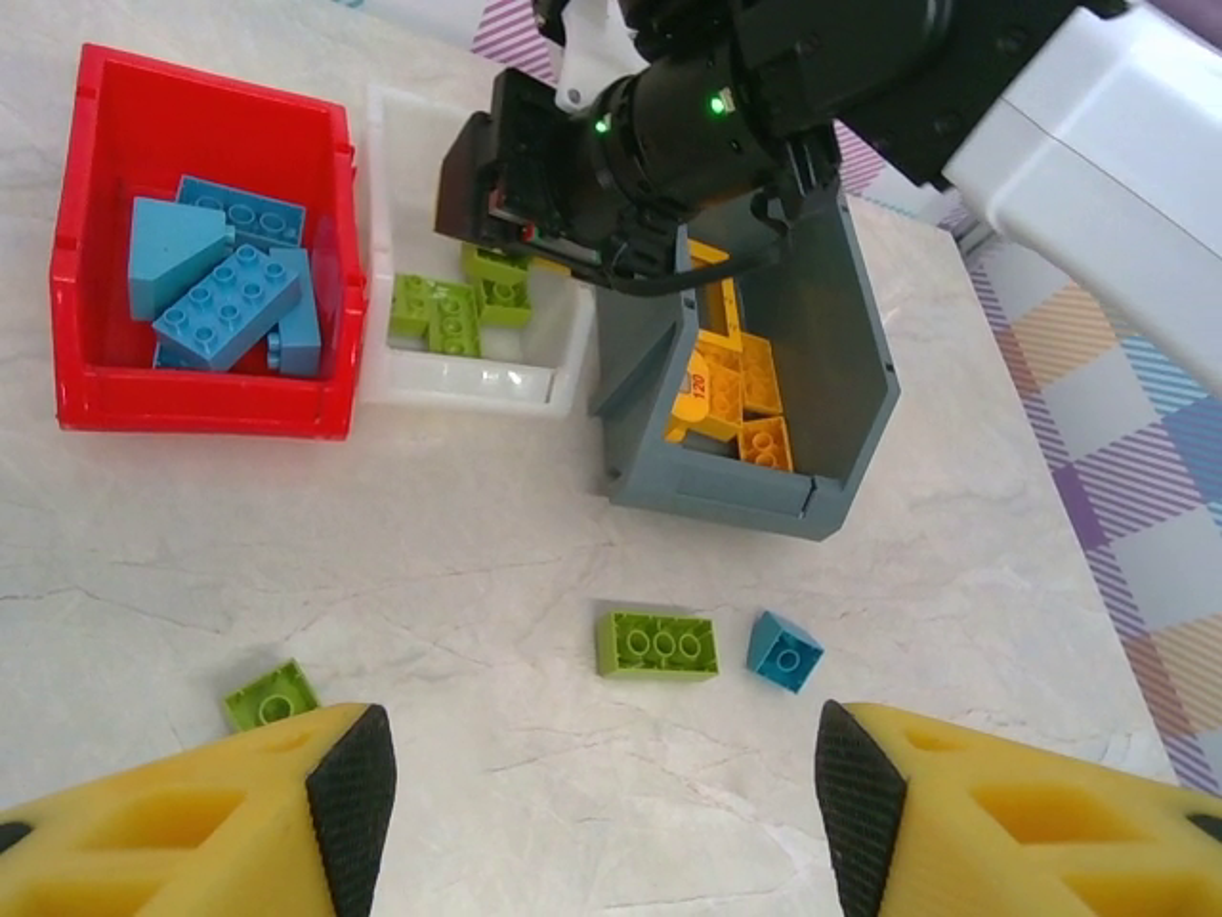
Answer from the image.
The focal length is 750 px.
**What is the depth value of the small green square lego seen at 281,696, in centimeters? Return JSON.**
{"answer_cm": 30.8}

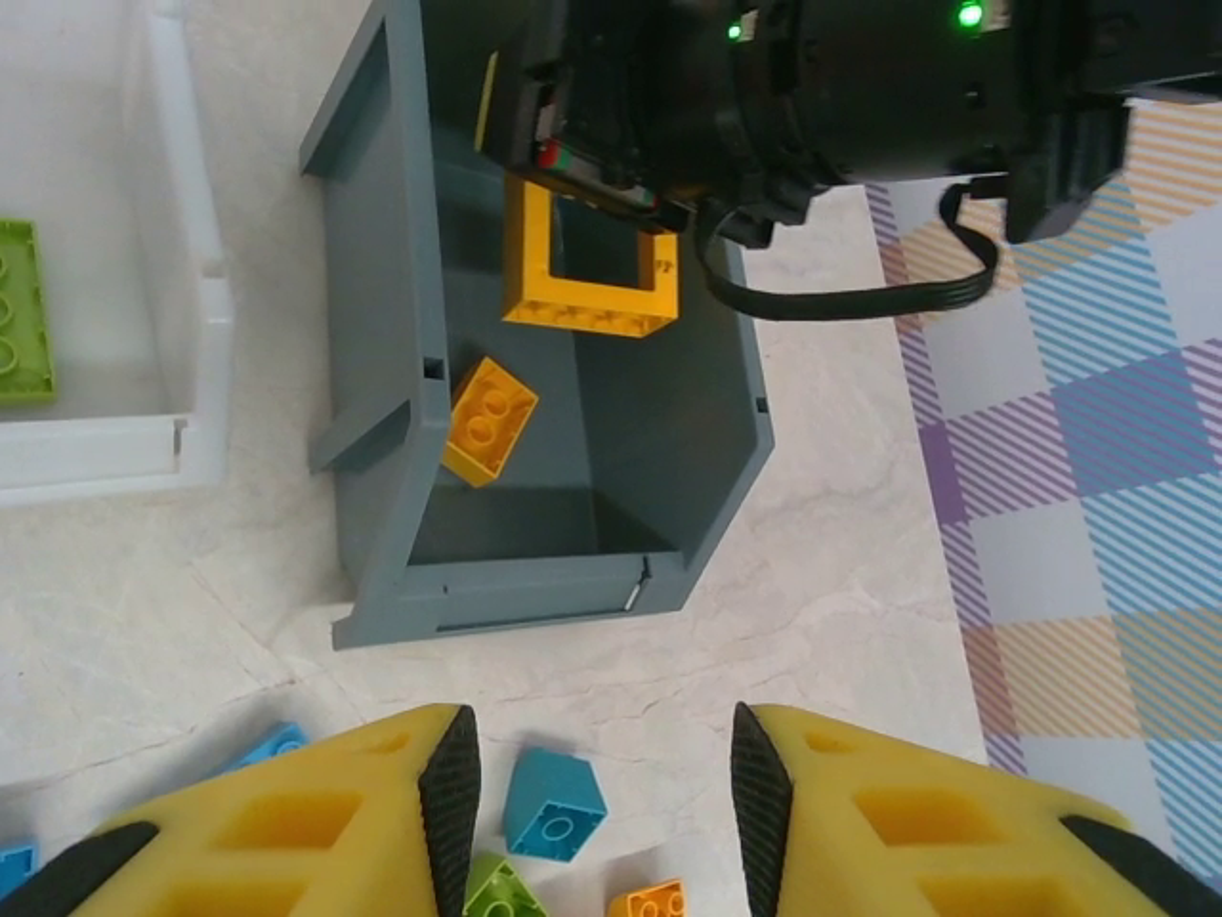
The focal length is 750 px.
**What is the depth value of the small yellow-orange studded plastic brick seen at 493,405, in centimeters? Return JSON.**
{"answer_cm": 33.9}

